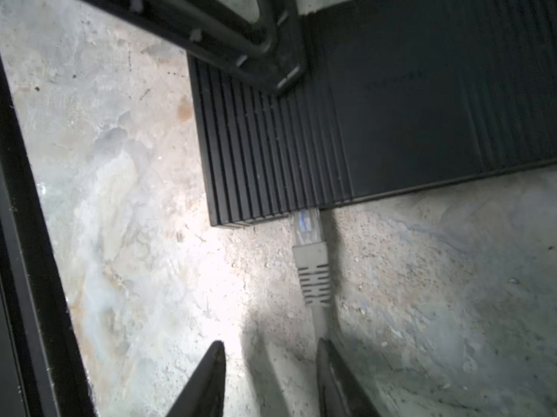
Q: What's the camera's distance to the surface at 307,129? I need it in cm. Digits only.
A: 9.5
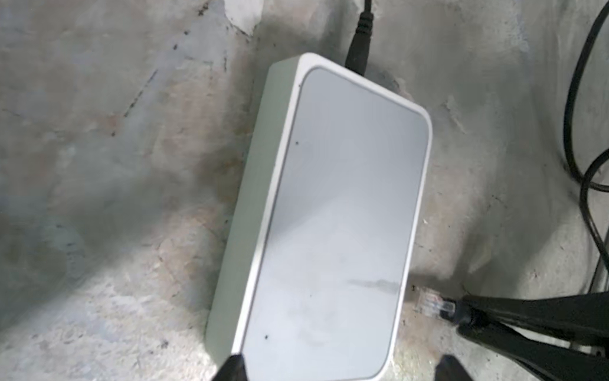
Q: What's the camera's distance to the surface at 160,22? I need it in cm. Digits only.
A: 12.5
